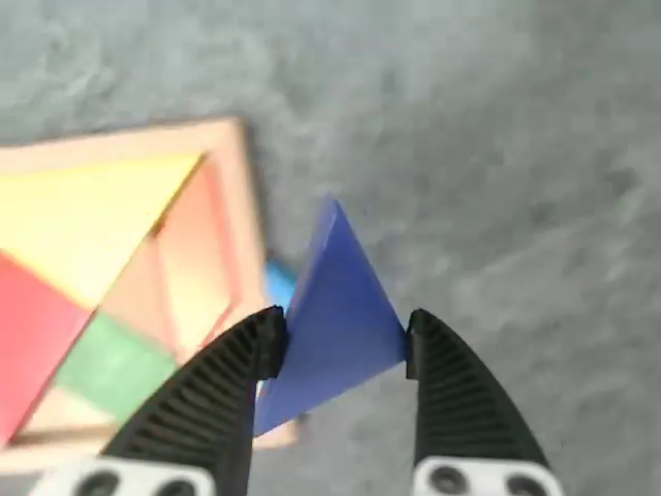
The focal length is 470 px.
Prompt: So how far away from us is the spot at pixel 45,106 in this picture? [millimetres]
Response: 168 millimetres

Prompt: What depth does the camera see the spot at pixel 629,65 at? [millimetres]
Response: 153 millimetres

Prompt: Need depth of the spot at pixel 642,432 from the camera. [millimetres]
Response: 182 millimetres

